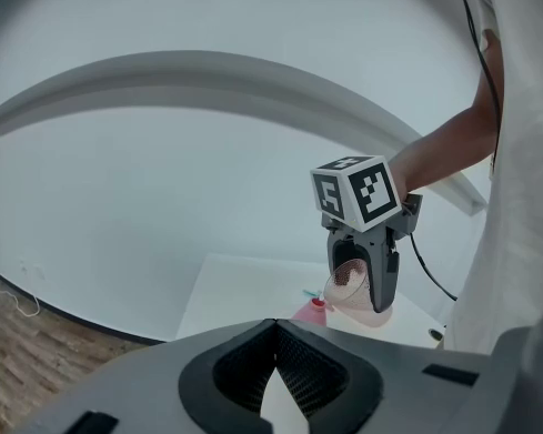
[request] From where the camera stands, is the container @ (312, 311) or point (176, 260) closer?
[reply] The container @ (312, 311).
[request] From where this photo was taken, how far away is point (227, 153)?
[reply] Around 25.7 inches.
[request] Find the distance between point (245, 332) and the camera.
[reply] Around 3.2 inches.
